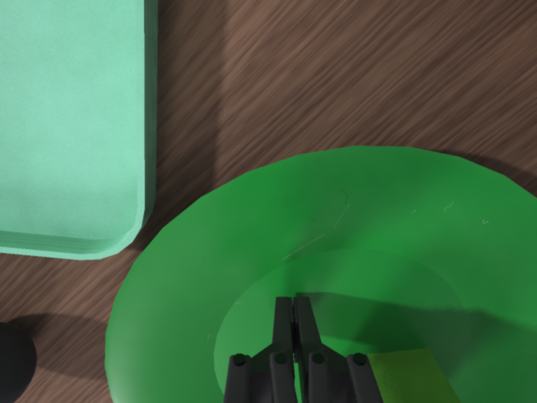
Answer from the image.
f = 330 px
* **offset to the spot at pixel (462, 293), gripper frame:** 8.6 centimeters to the right, then 0.8 centimeters up, then 0.9 centimeters forward
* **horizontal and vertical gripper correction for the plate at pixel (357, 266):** 3.2 centimeters to the right, then 2.4 centimeters up
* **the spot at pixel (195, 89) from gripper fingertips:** 11.3 centimeters
